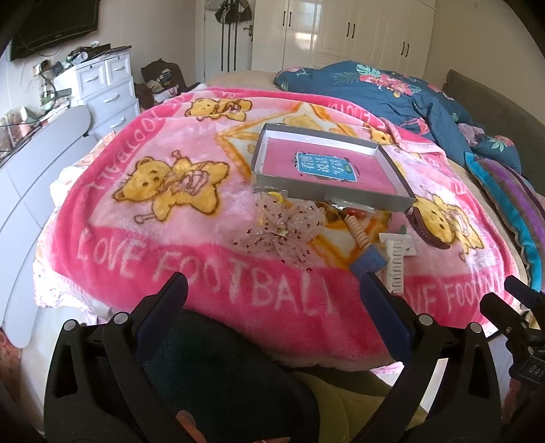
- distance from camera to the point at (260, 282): 9.0 inches
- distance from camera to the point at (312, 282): 9.4 inches
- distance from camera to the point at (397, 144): 21.8 inches
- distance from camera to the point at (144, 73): 56.9 inches
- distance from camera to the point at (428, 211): 14.1 inches
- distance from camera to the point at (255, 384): 5.9 inches
